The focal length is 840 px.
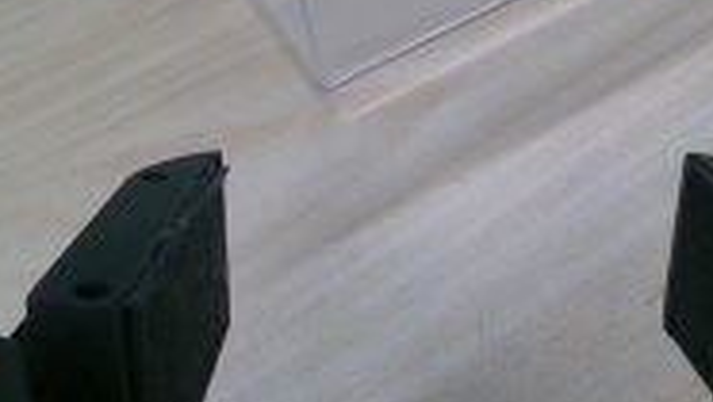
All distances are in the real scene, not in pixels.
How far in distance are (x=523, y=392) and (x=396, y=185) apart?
4.5cm

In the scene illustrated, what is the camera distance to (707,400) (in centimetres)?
12.9

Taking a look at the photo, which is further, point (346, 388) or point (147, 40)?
point (147, 40)

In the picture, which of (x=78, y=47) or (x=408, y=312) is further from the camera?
(x=78, y=47)

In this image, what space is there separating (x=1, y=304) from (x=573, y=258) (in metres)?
0.102

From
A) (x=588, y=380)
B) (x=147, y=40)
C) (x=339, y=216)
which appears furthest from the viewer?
(x=147, y=40)

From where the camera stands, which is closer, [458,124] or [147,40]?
[458,124]

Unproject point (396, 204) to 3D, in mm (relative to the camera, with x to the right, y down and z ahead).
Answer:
(8, 1, 154)

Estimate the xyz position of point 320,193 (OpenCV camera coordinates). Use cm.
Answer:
(-0.7, -0.1, 15.7)

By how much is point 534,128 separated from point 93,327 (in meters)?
0.105

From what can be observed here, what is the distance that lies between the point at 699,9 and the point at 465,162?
0.203 feet

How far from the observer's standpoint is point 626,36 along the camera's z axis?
168 millimetres

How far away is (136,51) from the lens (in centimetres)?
18.0

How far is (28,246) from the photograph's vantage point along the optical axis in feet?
0.517

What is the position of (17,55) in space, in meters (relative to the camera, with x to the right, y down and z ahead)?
(-0.073, -0.031, 0.183)

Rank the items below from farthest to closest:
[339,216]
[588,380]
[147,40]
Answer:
1. [147,40]
2. [339,216]
3. [588,380]

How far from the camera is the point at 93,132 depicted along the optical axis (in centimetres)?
17.0

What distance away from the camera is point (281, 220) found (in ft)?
0.508

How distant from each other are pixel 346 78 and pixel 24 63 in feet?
0.231

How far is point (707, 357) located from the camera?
0.316ft

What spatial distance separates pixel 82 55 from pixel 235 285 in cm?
6.8

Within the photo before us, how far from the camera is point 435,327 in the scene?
0.140 meters

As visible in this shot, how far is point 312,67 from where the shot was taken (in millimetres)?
166
